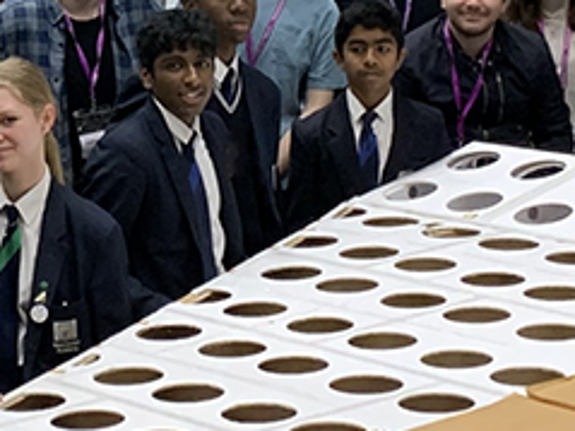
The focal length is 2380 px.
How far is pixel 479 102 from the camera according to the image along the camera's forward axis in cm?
539

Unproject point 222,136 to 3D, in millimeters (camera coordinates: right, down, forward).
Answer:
(-129, -157, 4749)

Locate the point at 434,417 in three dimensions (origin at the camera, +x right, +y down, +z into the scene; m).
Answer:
(0.17, 0.24, 2.88)

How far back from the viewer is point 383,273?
3603 mm

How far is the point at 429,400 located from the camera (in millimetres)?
2961

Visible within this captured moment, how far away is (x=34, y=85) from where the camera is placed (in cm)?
423

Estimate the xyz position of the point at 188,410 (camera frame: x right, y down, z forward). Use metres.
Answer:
(-0.12, 0.24, 2.92)

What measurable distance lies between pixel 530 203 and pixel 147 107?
973mm

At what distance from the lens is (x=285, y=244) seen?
3.80 metres

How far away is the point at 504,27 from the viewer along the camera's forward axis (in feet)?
17.8

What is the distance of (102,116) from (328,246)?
1691 millimetres

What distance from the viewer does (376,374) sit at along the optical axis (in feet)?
10.1

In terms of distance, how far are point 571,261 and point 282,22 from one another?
2.43m

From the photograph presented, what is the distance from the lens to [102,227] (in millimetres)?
4139

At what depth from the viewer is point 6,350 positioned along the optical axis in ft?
13.4
